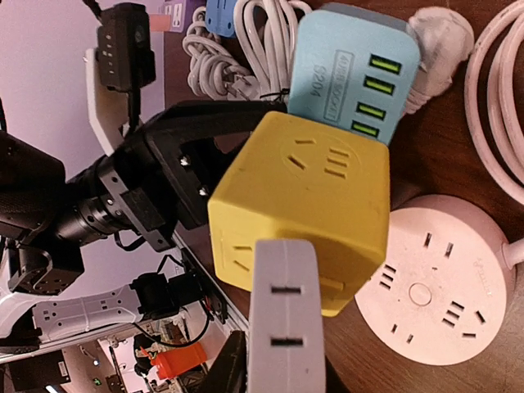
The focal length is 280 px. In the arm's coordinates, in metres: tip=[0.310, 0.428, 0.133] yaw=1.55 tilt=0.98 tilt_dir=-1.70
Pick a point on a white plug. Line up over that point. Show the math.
White plug: at (285, 307)
Spot straight below the gripper: (332, 309)
Error right in the image ≈ 0.014 m (measured in the arm's xy plane; from this camera angle, the point appears left of the landing spot)
Error up in the image ≈ 0.031 m
Image right, in the arm's axes = (cos(yaw), sin(yaw)) = (cos(1.55), sin(1.55)) = (0.021, 1.000)
Image up, in the arm's axes = (-sin(yaw), cos(yaw)) = (-1.000, 0.021)
Move = error right × image right + error up × image up = 0.014 × (0.021, 1.000) + 0.031 × (-1.000, 0.021) = (-0.031, 0.015) m
Target = tip + move = (0.310, 0.428) + (-0.031, 0.015) = (0.279, 0.443) m
Distance to move = √((-0.031)² + 0.015²) = 0.034 m
Lined up already (within 0.02 m)? 0.034 ≥ 0.02, so no
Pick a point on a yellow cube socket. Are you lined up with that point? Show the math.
Yellow cube socket: at (311, 205)
Spot straight below the gripper: (332, 309)
Error right in the image ≈ -0.006 m
Error up in the image ≈ 0.047 m
Image right, in the arm's axes = (cos(yaw), sin(yaw)) = (cos(1.55), sin(1.55)) = (0.021, 1.000)
Image up, in the arm's axes = (-sin(yaw), cos(yaw)) = (-1.000, 0.021)
Move = error right × image right + error up × image up = -0.006 × (0.021, 1.000) + 0.047 × (-1.000, 0.021) = (-0.047, -0.005) m
Target = tip + move = (0.310, 0.428) + (-0.047, -0.005) = (0.263, 0.423) m
Distance to move = √((-0.047)² + (-0.005)²) = 0.047 m
Lined up (within 0.02 m)? 0.047 ≥ 0.02, so no
